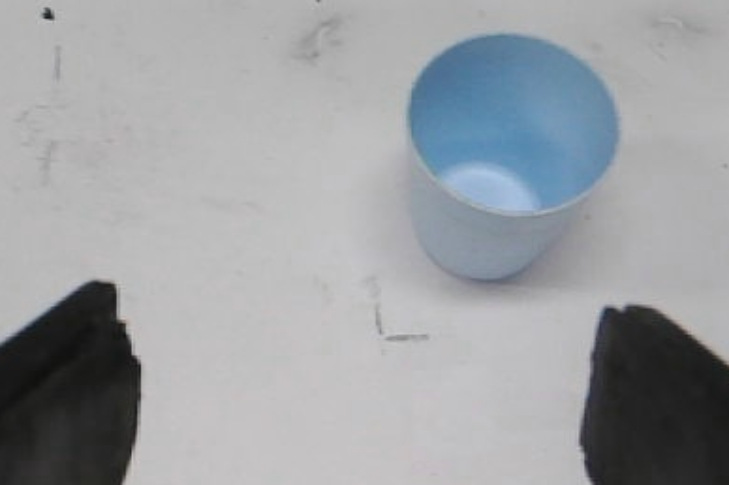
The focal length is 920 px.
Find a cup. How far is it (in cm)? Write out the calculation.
Pixel: (513, 123)
Edges: (512, 34), (512, 273)
Span in the image = 273 - 34 = 239 px
True span ≈ 9.4 cm
Distance = focal length × true span / span in the image = 920 × 9.4 / 239 = 36.2 cm
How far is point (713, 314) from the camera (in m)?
0.38
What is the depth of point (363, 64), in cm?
43.2
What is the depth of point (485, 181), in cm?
40.3
